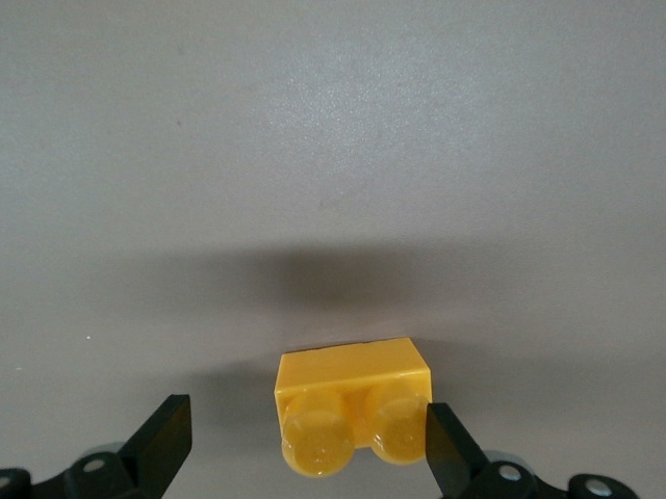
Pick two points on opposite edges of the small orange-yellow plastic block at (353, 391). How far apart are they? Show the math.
Real size ≈ 4.6 cm
Endpoints: (347, 344), (361, 446)
Apparent size = √((361 - 347)² + (446 - 344)²) = 103 px
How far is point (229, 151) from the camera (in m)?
0.182
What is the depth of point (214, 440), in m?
0.206
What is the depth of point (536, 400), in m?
0.196
